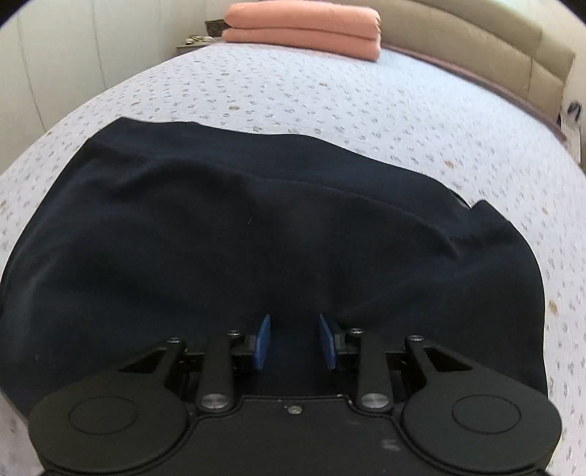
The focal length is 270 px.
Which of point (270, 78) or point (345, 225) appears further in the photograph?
point (270, 78)

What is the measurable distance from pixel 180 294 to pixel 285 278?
56 mm

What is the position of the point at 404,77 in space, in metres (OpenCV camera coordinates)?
(0.331, -0.546, 0.650)

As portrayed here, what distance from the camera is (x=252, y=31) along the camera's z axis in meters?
0.747

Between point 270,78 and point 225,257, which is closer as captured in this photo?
point 225,257

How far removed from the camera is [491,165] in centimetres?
35.8

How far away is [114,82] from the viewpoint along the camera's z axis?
0.987 meters

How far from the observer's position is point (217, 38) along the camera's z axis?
1.276 metres

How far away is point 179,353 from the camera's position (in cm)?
8.1

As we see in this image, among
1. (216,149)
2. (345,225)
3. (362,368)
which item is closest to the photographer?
(362,368)

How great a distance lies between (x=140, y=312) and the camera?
122 millimetres

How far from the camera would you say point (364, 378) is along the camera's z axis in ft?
0.219

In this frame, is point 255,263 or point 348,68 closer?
point 255,263

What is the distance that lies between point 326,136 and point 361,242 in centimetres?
22.1

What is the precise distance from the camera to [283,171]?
19.1 centimetres

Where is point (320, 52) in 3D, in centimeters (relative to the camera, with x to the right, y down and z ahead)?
(8.1, -67.7, 72.0)

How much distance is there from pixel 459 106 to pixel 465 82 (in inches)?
25.00

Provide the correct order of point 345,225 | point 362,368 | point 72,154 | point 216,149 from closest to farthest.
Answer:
point 362,368 < point 345,225 < point 216,149 < point 72,154

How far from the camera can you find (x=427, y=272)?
15.0 cm

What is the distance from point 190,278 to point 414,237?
13.3 cm

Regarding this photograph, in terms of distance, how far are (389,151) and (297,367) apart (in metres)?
0.297

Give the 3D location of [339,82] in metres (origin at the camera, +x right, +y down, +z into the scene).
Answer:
(0.094, -0.374, 0.496)

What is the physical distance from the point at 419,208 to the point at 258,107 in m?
0.307
